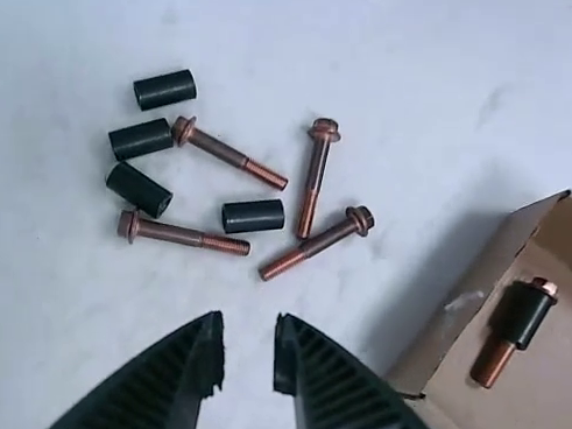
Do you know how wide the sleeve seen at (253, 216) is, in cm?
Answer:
About 1.7 cm.
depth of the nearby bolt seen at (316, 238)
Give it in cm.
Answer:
30.9 cm or so.
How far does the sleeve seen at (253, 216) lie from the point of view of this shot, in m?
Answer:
Depth: 0.300 m.
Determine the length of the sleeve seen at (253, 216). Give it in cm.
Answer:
Around 3.6 cm, longest side.
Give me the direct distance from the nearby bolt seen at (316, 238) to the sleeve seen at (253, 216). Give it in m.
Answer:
Best guess: 0.040 m.
